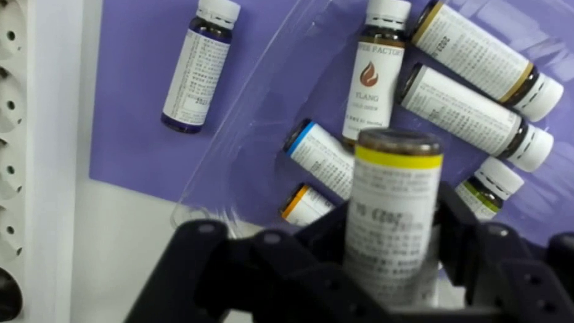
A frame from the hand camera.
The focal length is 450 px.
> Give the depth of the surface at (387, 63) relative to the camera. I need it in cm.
~22.4 cm
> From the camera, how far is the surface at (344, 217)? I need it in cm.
~14.4 cm
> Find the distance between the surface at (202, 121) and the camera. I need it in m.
~0.270 m
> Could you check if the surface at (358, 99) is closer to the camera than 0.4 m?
yep
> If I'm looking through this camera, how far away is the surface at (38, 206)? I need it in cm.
~29.2 cm
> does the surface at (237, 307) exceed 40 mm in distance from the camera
yep
